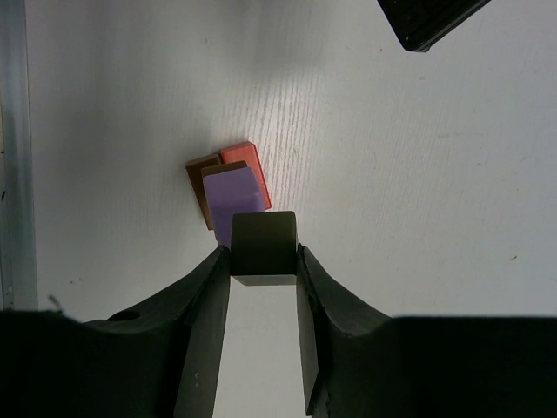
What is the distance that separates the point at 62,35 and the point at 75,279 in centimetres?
20.8

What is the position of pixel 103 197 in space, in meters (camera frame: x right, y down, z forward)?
(-0.156, -0.015, 0.300)

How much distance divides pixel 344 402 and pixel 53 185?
309mm

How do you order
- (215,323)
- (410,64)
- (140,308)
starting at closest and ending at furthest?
(140,308) → (215,323) → (410,64)

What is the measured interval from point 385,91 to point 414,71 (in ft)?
0.12

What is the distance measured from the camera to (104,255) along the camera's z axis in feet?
1.03

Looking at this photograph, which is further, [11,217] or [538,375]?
[11,217]

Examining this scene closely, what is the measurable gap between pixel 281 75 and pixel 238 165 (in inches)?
5.08

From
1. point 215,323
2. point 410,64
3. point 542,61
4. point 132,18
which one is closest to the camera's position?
point 215,323

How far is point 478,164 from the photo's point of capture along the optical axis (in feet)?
1.23

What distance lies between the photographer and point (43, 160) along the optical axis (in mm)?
282

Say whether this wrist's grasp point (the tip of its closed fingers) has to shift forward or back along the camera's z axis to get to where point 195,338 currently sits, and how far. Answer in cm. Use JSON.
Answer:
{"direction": "back", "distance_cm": 6.1}

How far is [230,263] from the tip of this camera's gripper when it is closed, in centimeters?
1.6

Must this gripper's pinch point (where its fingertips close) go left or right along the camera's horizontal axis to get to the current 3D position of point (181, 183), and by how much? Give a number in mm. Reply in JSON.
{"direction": "left", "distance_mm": 83}

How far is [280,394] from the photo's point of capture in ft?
1.33

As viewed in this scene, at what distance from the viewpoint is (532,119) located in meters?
0.37

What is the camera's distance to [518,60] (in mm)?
349

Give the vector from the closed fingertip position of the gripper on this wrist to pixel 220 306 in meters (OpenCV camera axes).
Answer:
(-0.015, 0.018, -0.022)

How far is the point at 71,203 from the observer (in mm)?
296

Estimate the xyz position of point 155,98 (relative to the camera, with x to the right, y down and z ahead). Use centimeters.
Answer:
(-10.5, -9.8, 28.8)

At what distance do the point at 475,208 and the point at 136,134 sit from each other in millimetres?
369

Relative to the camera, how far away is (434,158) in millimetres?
360

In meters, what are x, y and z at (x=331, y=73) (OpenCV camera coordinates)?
(0.048, -0.130, 0.314)

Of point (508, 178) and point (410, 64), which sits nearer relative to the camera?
point (410, 64)

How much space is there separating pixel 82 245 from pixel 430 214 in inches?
14.04

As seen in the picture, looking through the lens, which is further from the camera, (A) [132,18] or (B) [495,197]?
(B) [495,197]

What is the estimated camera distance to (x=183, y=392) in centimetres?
7.9
